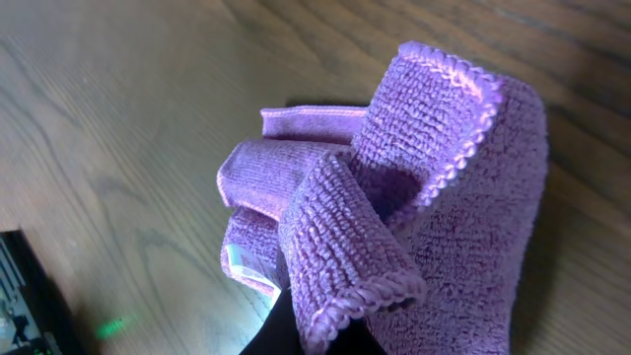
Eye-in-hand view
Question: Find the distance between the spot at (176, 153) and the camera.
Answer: 0.277 m

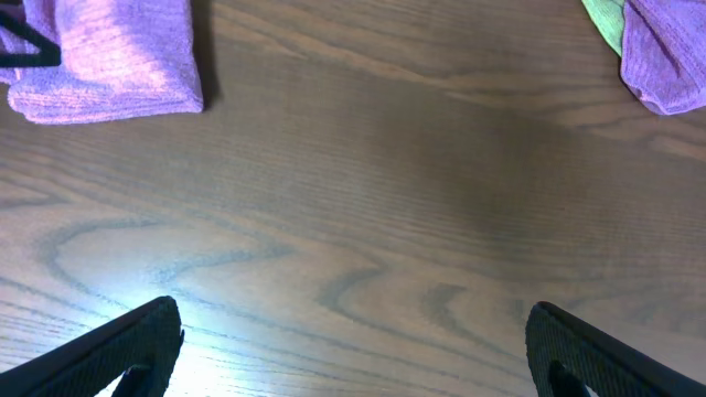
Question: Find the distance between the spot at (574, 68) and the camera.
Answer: 0.373 m

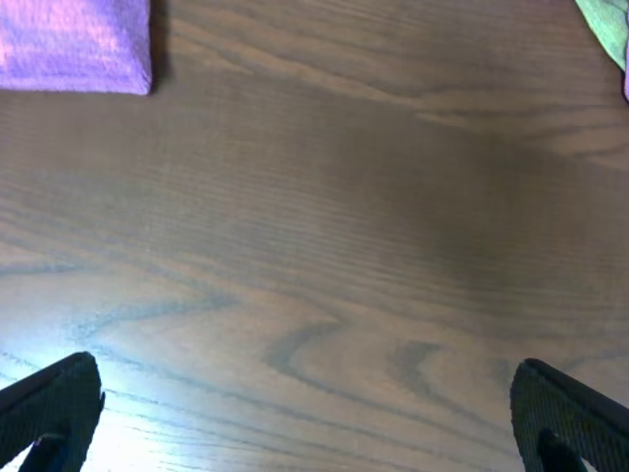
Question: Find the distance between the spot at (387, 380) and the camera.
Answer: 0.317 m

